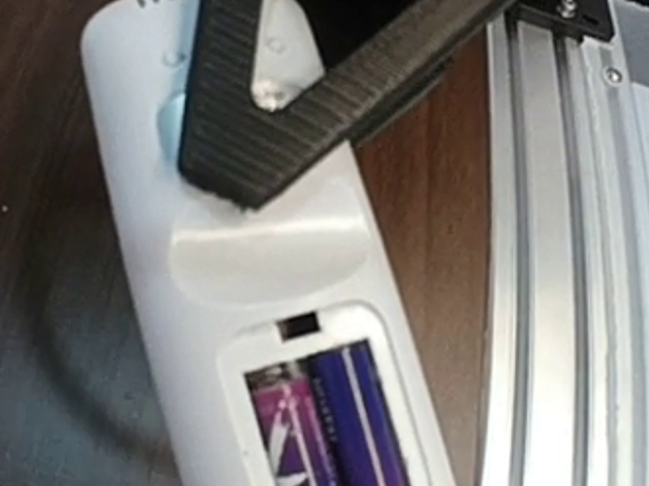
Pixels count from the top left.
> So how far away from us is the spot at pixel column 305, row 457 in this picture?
97 millimetres
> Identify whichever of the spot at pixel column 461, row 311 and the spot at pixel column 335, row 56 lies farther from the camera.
the spot at pixel column 461, row 311
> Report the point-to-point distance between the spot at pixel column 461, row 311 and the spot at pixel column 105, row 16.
186 millimetres
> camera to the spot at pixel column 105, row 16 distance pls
112 millimetres
